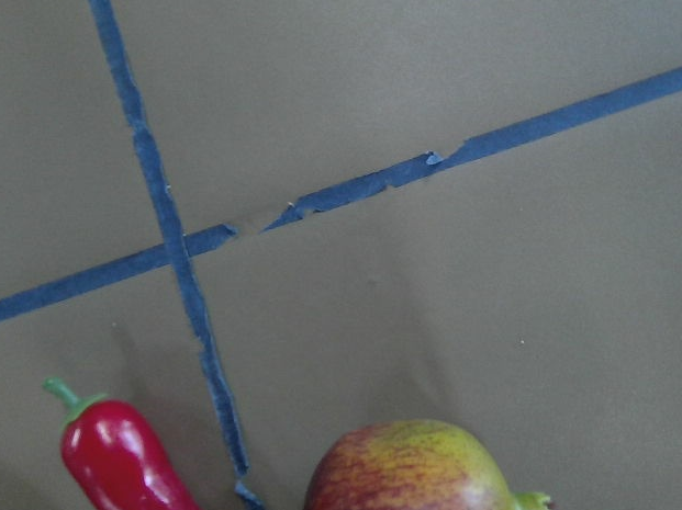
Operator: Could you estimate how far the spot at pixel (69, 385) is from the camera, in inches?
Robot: 9.3 inches
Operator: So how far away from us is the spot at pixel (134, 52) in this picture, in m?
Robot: 0.242 meters
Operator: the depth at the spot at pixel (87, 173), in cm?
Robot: 24.0 centimeters
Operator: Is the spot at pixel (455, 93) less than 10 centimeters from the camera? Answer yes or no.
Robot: No
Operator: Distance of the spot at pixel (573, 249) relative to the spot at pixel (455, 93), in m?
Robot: 0.088 meters
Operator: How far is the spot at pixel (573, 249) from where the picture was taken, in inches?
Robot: 8.8 inches
